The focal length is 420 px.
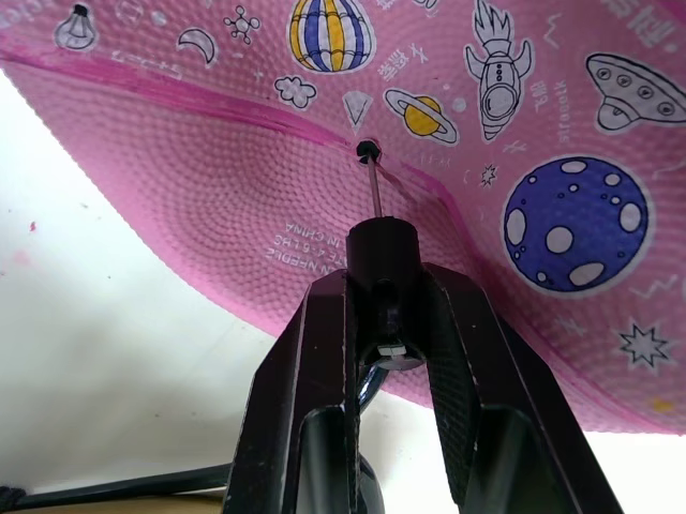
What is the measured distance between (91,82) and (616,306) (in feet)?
0.356

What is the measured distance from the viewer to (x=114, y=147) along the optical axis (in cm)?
9.2

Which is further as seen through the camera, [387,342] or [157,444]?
[157,444]

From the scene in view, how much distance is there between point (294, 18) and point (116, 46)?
0.123 feet

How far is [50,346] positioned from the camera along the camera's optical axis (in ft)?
0.615

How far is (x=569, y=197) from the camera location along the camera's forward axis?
0.258ft

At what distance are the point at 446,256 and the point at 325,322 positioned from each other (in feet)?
0.164

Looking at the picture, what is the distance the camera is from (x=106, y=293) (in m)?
0.184

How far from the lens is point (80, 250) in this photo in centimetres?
18.1

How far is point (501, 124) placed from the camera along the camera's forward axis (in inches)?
3.55

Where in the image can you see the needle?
(373, 185)

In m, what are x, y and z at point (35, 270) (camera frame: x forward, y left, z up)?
(0.183, 0.135, -0.007)

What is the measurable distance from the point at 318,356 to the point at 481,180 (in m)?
0.058

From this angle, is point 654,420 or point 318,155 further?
point 318,155

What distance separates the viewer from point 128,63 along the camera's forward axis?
0.084 m

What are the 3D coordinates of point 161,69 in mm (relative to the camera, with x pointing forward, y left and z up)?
(88, 38, 39)

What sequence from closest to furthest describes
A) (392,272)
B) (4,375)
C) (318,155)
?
(392,272) → (318,155) → (4,375)

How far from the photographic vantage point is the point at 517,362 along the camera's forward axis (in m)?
0.066
